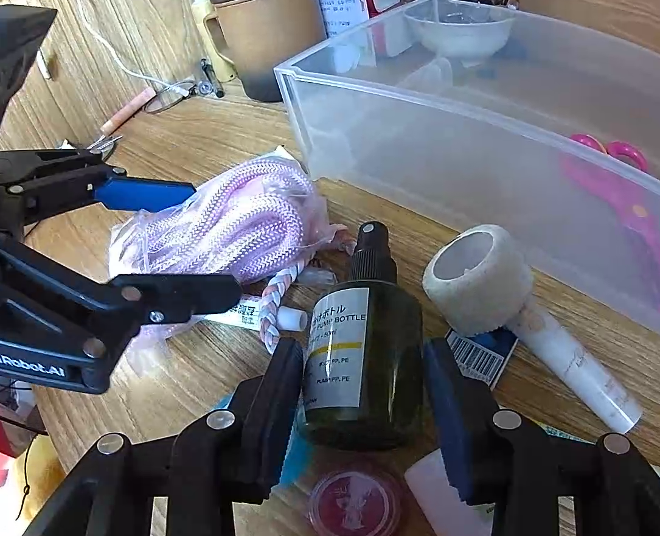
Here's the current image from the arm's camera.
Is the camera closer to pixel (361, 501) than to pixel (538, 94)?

yep

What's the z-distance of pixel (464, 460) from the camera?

2.6 inches

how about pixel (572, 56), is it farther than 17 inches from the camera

nope

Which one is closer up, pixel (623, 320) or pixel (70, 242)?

pixel (623, 320)

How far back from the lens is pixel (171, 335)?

7.0 inches

